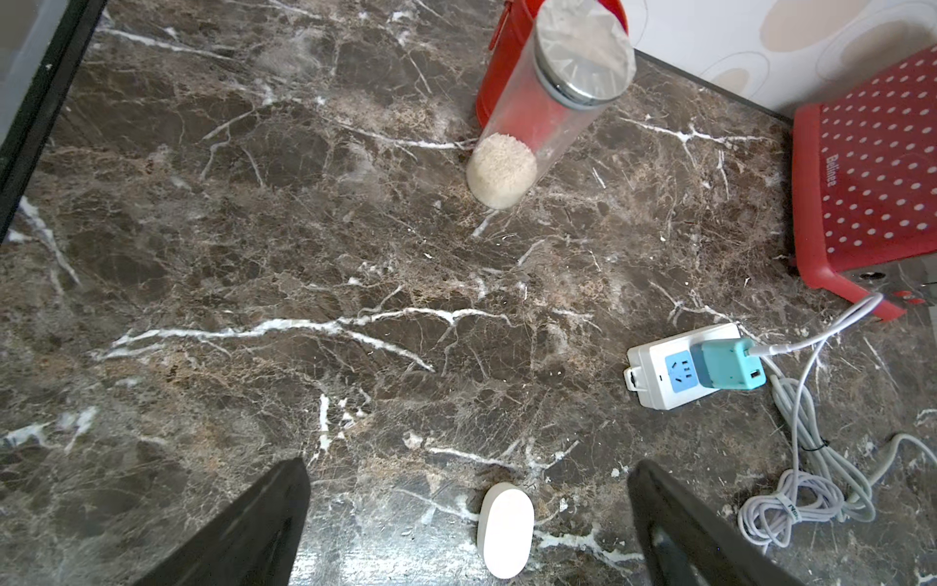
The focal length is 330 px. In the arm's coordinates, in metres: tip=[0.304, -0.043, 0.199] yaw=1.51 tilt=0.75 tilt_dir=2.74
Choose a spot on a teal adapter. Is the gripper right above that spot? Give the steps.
Teal adapter: pixel (733, 369)
Going straight down, the gripper lands at: (397, 412)
Gap right in the image ≈ 0.291 m
Gap up in the image ≈ 0.031 m
Image right, in the arm's axes = (cos(yaw), sin(yaw)) = (cos(1.51), sin(1.51)) = (0.061, 0.998)
Image up, in the arm's axes = (-sin(yaw), cos(yaw)) = (-0.998, 0.061)
Move = gap right · image right + gap up · image up = 0.291 · (0.061, 0.998) + 0.031 · (-0.998, 0.061) = (-0.013, 0.292) m
Goal = tip + move = (0.304, -0.043) + (-0.013, 0.292) = (0.291, 0.249) m
Distance to move = √((-0.013)² + 0.292²) = 0.292 m
Lined up (within 0.02 m)? 0.292 ≥ 0.02, so no
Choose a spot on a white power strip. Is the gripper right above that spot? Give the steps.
White power strip: pixel (662, 375)
Going straight down, the gripper lands at: (397, 412)
Gap right in the image ≈ 0.248 m
Gap up in the image ≈ 0.026 m
Image right, in the arm's axes = (cos(yaw), sin(yaw)) = (cos(1.51), sin(1.51)) = (0.061, 0.998)
Image up, in the arm's axes = (-sin(yaw), cos(yaw)) = (-0.998, 0.061)
Move = gap right · image right + gap up · image up = 0.248 · (0.061, 0.998) + 0.026 · (-0.998, 0.061) = (-0.011, 0.249) m
Goal = tip + move = (0.304, -0.043) + (-0.011, 0.249) = (0.293, 0.206) m
Distance to move = √((-0.011)² + 0.249²) = 0.249 m
Lined up (within 0.02 m)? 0.249 ≥ 0.02, so no
